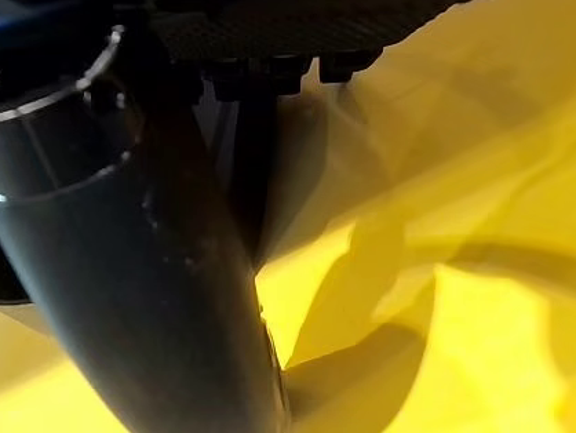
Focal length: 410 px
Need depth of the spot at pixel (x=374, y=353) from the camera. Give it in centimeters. 10.9 centimeters
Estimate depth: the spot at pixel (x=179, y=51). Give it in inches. 2.4 inches
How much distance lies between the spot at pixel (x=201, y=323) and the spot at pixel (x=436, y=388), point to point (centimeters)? 6.1 centimeters
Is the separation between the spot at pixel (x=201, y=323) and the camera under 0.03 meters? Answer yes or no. No
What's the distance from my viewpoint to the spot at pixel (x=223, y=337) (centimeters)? 6.5 centimeters
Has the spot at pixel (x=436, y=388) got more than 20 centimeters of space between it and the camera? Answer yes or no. No
